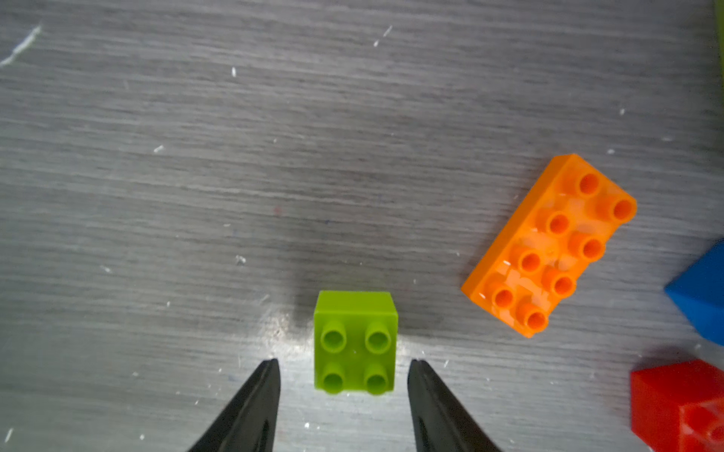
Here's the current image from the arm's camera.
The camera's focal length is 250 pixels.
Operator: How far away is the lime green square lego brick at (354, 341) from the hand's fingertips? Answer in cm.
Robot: ~1.2 centimeters
